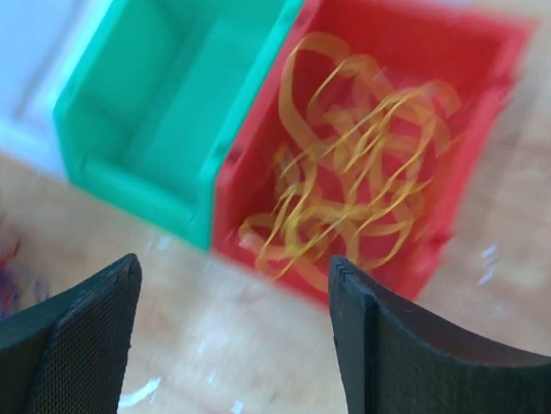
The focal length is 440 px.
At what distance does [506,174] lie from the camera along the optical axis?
289 millimetres

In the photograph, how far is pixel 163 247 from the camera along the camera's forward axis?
0.322 metres

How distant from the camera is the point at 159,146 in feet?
1.106

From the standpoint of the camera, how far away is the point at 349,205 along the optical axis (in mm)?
297

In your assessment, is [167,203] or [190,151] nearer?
[167,203]

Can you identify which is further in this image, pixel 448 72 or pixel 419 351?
pixel 448 72

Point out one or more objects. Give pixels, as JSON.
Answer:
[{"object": "loose yellow-orange cable", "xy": [354, 170]}]

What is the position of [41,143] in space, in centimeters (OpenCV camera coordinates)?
(-17.0, -4.6, 30.8)

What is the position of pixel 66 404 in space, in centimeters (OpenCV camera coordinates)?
(-4.2, 4.0, 8.6)

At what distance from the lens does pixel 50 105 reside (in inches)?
10.74

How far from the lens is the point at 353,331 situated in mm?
111

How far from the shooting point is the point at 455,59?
267 millimetres

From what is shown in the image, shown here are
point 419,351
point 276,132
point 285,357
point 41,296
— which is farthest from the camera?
point 41,296

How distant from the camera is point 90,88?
0.911 feet

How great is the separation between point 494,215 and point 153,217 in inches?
8.78

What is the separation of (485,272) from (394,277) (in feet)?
0.186

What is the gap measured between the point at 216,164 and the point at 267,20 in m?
0.141

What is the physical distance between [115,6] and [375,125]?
188 millimetres
